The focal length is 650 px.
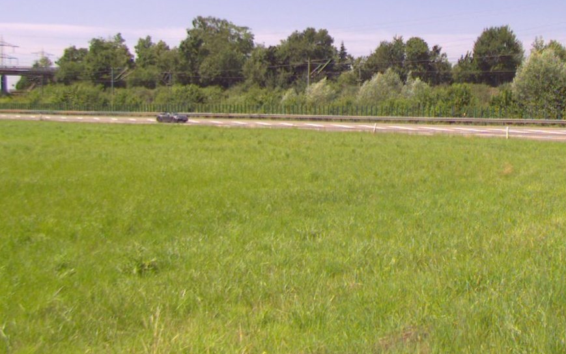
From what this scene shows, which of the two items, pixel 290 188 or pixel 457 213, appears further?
pixel 290 188

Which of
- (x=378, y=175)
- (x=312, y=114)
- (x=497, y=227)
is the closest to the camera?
(x=497, y=227)

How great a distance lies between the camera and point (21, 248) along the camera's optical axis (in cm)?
1077

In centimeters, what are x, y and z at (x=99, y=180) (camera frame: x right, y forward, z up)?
(-517, 1932, -6)

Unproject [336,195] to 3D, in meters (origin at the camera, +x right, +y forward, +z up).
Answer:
(1.36, 16.11, -0.45)

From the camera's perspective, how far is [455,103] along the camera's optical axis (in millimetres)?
68342

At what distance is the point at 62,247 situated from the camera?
10.8m

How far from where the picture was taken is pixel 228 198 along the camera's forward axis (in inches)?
621

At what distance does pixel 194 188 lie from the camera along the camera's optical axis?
18.0 metres

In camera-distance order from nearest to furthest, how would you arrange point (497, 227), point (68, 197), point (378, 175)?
point (497, 227)
point (68, 197)
point (378, 175)

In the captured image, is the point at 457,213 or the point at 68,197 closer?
the point at 457,213

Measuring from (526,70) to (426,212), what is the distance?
5467 centimetres

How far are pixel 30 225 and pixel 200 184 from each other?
6.68m

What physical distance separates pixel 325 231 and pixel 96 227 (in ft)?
13.5

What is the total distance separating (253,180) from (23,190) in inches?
235

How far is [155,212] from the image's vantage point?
13659 mm

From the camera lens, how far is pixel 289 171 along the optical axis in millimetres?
21457

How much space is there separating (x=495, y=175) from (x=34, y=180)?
44.7 feet

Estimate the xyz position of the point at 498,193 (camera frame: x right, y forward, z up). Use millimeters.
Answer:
(5434, 15854, -410)

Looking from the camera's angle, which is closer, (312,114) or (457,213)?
(457,213)

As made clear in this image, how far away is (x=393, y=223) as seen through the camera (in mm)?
12237

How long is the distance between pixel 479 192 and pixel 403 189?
207 cm

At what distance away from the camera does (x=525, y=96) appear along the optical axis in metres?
63.3
